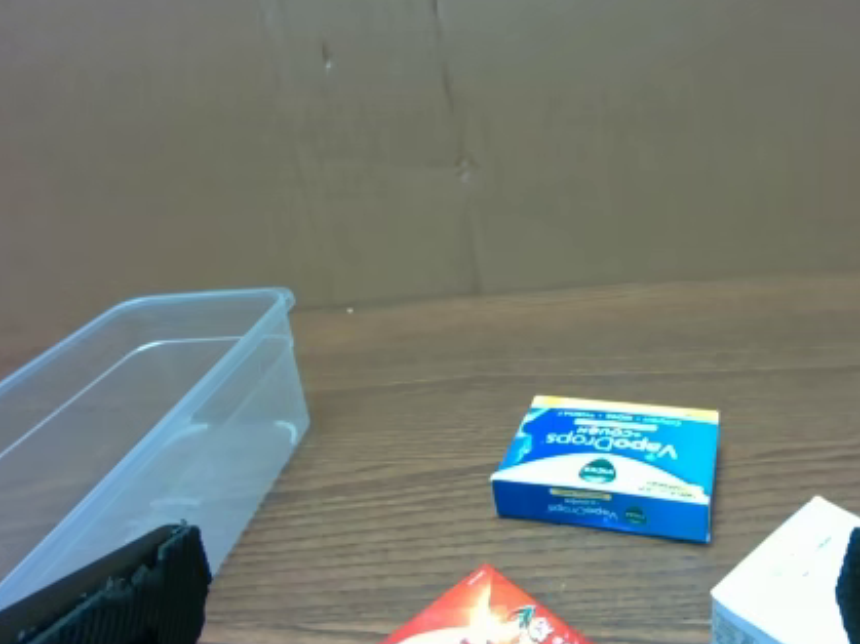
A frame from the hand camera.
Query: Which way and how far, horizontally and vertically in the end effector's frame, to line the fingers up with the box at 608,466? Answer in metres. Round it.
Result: The in-plane displacement from the gripper axis to the box at 608,466 amounts to 0.05 m to the right and 0.15 m down.
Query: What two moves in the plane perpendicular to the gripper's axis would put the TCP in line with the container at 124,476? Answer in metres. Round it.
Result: Move the gripper 0.17 m to the left and 0.11 m down.
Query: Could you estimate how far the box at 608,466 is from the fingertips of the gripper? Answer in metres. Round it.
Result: 0.27 m in a straight line.
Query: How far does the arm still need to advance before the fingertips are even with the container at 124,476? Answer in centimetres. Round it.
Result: Roughly 15 cm.
